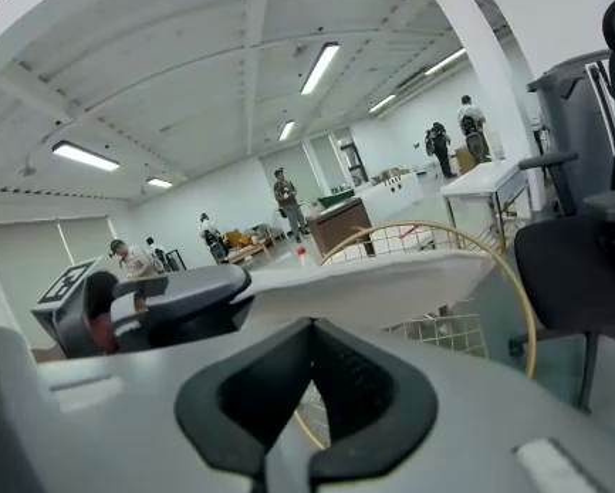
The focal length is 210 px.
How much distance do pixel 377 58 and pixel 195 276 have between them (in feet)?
14.512

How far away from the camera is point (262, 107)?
3281mm

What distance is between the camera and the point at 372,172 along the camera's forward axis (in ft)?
16.689

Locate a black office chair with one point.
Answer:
(608,228)

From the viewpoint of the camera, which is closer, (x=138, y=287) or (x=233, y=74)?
(x=138, y=287)

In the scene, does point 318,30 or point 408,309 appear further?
point 318,30

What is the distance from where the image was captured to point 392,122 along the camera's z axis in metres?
4.785

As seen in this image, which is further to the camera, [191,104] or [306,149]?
[306,149]

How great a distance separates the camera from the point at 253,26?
1.217 m

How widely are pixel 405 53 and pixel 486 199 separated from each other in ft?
12.053

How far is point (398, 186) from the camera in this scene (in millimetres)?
3845

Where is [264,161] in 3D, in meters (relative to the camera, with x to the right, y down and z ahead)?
(-1.073, -2.095, 4.989)

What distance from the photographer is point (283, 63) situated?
220.6 cm

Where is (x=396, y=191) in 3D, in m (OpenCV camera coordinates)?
(1.731, -1.042, 3.844)

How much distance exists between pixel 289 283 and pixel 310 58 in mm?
3366

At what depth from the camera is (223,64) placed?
5.913 ft

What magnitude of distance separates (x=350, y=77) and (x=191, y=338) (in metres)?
4.443

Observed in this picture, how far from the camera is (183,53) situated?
138.0 cm

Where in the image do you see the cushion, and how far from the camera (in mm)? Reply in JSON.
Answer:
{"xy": [381, 284], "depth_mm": 174}
